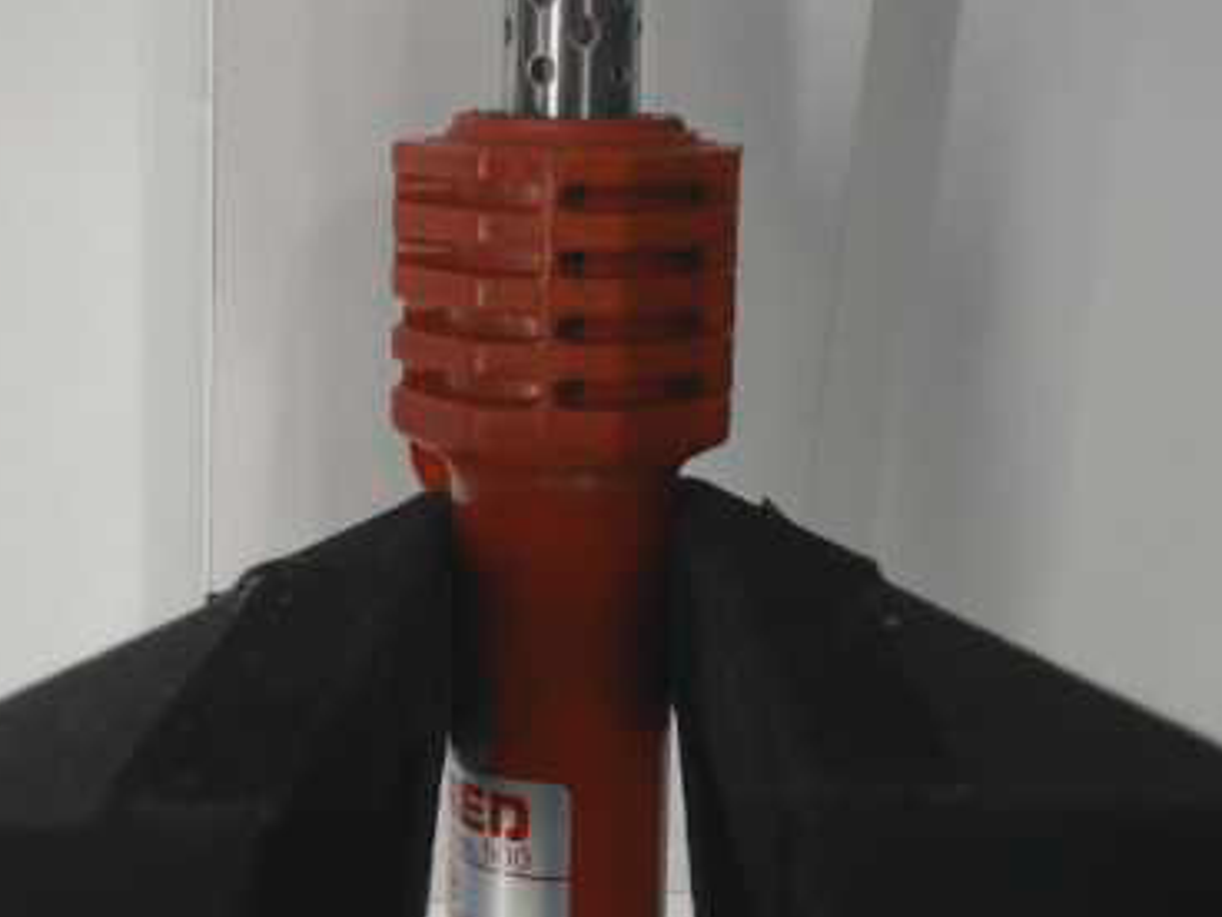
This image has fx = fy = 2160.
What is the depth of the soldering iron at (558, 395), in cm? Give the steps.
Real size: about 2.4 cm
Edge pixels: (393, 395), (728, 395)
Size in pixels = 728 - 393 = 335 px
Depth = focal length * real size / size in pixels = 2160 * 2.4 / 335 = 15.5 cm
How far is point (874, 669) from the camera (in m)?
0.11
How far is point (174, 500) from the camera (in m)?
0.22
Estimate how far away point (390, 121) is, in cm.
19.3
